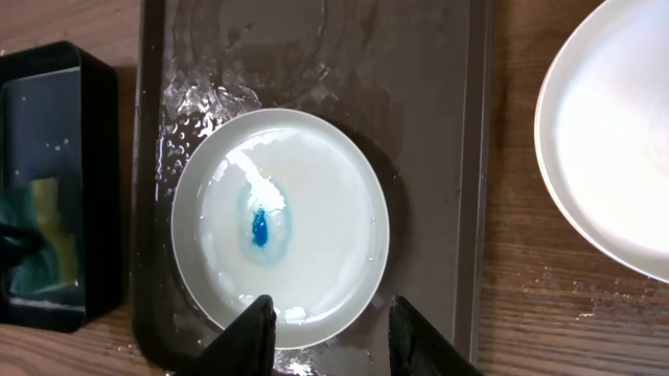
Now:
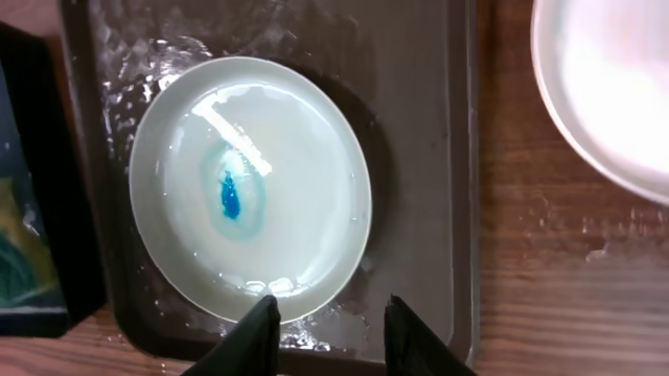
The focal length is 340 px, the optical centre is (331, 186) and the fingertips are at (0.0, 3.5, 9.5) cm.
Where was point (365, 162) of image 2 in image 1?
[387, 208]
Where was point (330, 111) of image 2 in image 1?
[359, 161]
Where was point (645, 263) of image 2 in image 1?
[628, 328]
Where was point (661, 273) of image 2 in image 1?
[642, 338]
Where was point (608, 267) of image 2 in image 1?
[596, 328]
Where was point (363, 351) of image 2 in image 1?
out of view
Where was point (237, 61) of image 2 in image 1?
[285, 112]
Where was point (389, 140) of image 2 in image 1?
[408, 192]
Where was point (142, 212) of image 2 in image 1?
[178, 231]
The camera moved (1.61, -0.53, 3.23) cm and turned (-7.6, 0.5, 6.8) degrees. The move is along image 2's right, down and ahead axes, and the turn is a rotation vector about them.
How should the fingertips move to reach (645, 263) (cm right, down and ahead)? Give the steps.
Same point in image 1: (628, 328)
Lens distortion: small
Corrected for the turn = (628, 328) rotated by (7.6, -0.5, -6.8) degrees = (623, 243)
Disparity in x = 623 - 645 = -22 px
Pixels from centre = 623 - 331 = 292 px
Depth = (focal length * move right - pixels from centre * move ahead) / disparity = (340 * 1.61 - 292 * 3.23) / (-22) = (547.4 - 943.16) / (-22) = -395.76 / (-22) = 18.0 cm
Right of the camera: about 16.8 cm
Down from the camera: about 4.1 cm
From the fingertips = (right, down, depth) - fingertips = (16.8, 4.1, 18.0) - (0.0, 3.5, 9.5) = (16.8, 0.6, 8.5) cm
Between the fingers? no
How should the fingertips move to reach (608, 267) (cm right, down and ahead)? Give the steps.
Same point in image 1: (596, 328)
Lens distortion: small
Corrected for the turn = (596, 328) rotated by (7.6, -0.5, -6.8) degrees = (593, 247)
Disparity in y = 247 - 267 = -20 px
Pixels from centre = 247 - 186 = 61 px
Depth = (focal length * move down - pixels from centre * move ahead) / disparity = (340 * (-0.53) - 61 * 3.23) / (-20) = (-180.2 - 197.03) / (-20) = -377.23 / (-20) = 18.9 cm
Right of the camera: about 15.6 cm
Down from the camera: about 4.6 cm
From the fingertips = (right, down, depth) - fingertips = (15.6, 4.6, 18.9) - (0.0, 3.5, 9.5) = (15.6, 1.1, 9.4) cm
Between the fingers? no
